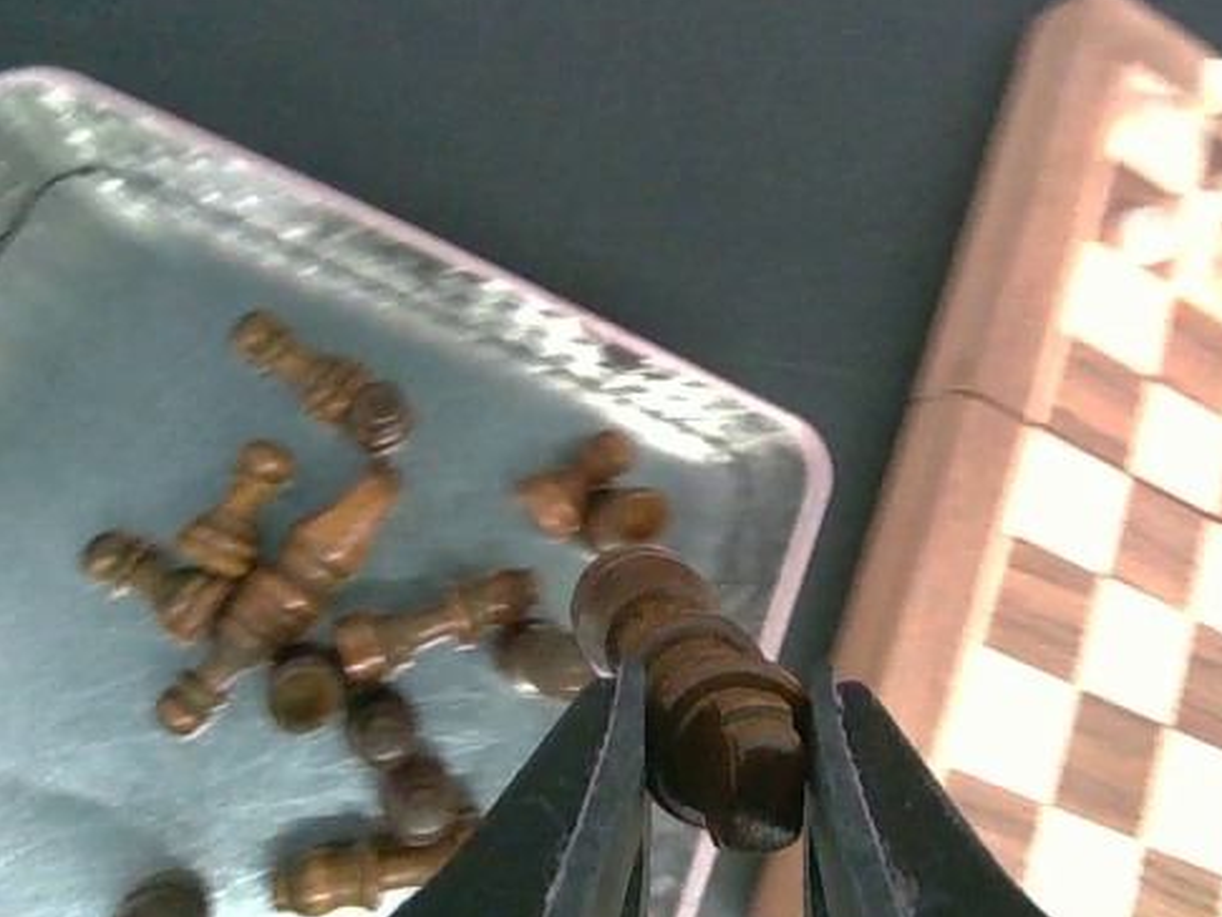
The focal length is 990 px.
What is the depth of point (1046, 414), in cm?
26.0
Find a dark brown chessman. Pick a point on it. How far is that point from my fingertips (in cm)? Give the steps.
Where the fingertips would meet: pixel (731, 731), depth ≈ 9.6 cm
Dark brown chessman: pixel (285, 595), depth ≈ 19.3 cm
Forward = object depth − fingertip depth = 19.3 − 9.6 = 9.7 cm
Right of the fingertips ≈ -8.7 cm
Down from the fingertips ≈ 0.7 cm
Distance = √(forward² + right² + down²) = √(9.7² + (-8.7)² + 0.7²) = 13.0 cm
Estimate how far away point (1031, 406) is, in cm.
25.8
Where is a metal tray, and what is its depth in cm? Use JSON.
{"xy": [97, 238], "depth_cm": 20.8}
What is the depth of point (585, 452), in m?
0.225
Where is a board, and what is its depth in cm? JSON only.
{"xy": [1187, 615], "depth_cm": 26.4}
